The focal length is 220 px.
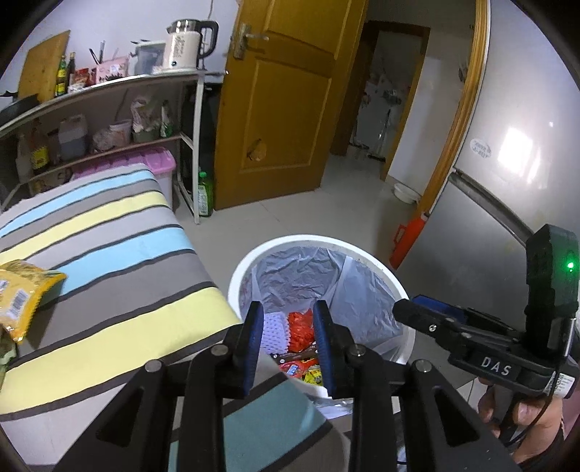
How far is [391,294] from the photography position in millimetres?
300

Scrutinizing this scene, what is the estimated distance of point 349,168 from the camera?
7.526 feet

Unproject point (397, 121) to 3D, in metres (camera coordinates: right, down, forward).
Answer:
(1.734, -1.996, 2.750)

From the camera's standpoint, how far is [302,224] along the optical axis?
124.0 centimetres

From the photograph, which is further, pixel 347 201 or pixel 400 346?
pixel 347 201

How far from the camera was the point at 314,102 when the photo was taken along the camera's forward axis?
1078 mm

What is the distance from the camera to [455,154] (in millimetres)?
734

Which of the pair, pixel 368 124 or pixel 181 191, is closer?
pixel 181 191

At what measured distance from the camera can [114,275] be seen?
16.8cm

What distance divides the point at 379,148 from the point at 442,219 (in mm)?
3184

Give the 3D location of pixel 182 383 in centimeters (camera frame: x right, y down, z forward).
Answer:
(-3.7, 4.8, 6.3)

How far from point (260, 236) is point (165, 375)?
103.4 centimetres

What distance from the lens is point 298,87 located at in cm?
94.7

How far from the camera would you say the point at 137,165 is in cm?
35.2

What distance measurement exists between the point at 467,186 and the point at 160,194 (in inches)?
25.58

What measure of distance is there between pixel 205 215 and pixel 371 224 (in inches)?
41.24

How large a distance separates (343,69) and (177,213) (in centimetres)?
130.6

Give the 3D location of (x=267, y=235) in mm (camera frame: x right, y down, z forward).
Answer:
(-97, -71, 1108)

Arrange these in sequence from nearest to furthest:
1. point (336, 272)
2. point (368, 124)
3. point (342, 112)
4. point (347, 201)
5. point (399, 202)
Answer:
point (336, 272) → point (347, 201) → point (399, 202) → point (342, 112) → point (368, 124)

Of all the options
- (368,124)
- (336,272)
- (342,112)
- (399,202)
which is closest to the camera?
(336,272)

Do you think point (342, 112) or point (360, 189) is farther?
point (342, 112)

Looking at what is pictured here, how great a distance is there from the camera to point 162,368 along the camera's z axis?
2.47 inches

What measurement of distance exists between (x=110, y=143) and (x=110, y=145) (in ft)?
0.043
